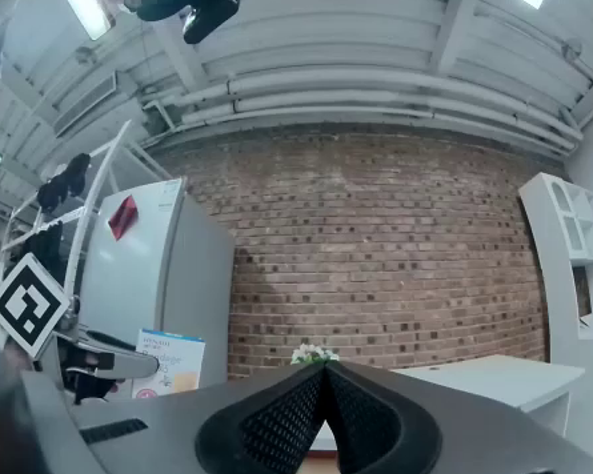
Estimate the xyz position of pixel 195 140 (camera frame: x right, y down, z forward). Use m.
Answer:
(-0.915, -0.861, 1.693)

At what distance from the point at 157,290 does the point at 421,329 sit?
120.4 centimetres

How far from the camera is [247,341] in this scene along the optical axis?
3.379 feet

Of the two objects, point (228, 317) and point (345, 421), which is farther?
point (228, 317)

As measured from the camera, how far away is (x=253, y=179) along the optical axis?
139.9 centimetres

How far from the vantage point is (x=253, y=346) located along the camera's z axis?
3.328 feet

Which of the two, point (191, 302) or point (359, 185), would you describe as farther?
point (359, 185)

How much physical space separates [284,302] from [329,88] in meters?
1.440

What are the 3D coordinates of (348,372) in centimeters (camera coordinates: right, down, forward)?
(2.3, 6.5, 8.2)

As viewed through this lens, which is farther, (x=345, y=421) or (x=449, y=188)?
(x=449, y=188)

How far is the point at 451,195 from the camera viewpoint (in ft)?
3.698

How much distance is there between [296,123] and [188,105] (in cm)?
85.5

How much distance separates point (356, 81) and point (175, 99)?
4.339ft

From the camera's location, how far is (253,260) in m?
1.188

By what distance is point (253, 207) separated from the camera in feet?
4.318

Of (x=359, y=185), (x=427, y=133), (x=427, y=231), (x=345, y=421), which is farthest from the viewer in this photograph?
(x=427, y=133)

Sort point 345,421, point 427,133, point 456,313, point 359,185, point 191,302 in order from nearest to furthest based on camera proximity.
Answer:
point 345,421, point 191,302, point 456,313, point 359,185, point 427,133

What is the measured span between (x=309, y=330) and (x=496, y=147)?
2.201 m

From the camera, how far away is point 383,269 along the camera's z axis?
1038 mm

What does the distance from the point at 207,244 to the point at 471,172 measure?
1.811m

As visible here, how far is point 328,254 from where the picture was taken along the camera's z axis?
44.23 inches

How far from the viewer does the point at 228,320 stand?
1089 mm

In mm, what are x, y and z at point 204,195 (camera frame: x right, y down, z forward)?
(-664, -306, 1433)
